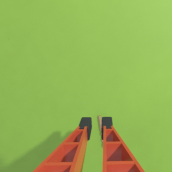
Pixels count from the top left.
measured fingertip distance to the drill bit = 76 mm
